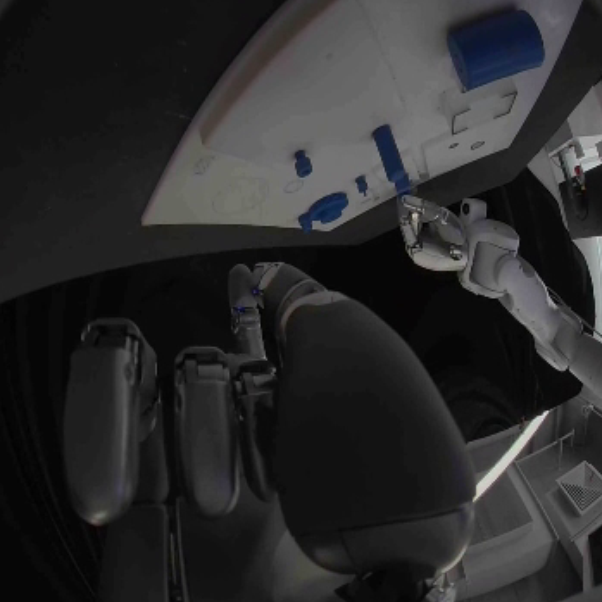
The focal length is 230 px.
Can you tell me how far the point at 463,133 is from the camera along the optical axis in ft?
0.692

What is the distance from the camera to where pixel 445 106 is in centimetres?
15.8

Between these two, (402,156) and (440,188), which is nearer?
(402,156)

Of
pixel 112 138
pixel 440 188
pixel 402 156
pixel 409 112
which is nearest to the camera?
pixel 112 138

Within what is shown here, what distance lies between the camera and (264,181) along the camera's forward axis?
22.2 cm

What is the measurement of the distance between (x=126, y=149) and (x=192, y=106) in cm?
4.8

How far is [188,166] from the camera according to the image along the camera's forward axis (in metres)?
0.152

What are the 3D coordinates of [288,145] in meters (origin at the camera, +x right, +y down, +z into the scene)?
(-0.008, -0.092, 0.158)

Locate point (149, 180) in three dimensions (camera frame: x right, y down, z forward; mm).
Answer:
(-117, -78, 151)

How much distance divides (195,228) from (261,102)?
0.180 metres

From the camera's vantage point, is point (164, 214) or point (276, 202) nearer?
point (164, 214)

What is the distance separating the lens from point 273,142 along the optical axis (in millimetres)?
148

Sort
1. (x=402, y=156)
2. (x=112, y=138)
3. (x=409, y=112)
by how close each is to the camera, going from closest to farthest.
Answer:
(x=112, y=138) < (x=409, y=112) < (x=402, y=156)

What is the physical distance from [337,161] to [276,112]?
10.6 centimetres

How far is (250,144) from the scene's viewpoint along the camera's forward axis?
0.140 m

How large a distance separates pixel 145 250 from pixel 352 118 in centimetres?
24.8

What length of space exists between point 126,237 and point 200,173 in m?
0.106

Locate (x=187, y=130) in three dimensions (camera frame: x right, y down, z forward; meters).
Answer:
(-0.073, -0.092, 0.128)

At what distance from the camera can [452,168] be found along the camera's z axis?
0.330 metres

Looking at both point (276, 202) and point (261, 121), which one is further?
point (276, 202)

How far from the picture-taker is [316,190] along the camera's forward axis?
0.934 ft

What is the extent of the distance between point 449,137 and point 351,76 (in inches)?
7.39

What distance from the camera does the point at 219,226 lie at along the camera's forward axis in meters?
0.281
